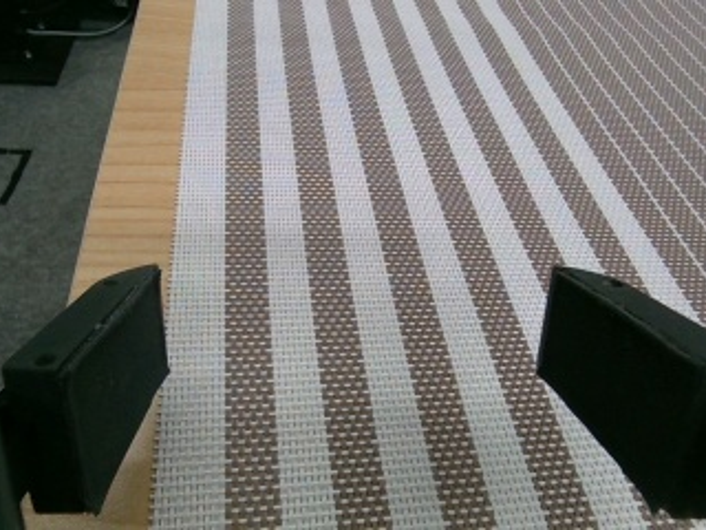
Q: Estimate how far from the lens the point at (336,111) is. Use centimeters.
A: The depth of the point at (336,111) is 17.6 cm.
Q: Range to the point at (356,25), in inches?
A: In this image, the depth of the point at (356,25) is roughly 8.5 in.
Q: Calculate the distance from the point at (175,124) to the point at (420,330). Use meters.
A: Taking depth into account, the point at (175,124) and the point at (420,330) are 0.106 m apart.
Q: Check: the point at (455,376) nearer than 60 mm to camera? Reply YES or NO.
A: NO
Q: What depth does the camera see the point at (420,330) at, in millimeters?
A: The camera is separated from the point at (420,330) by 128 mm.
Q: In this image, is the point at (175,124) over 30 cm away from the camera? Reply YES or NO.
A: NO
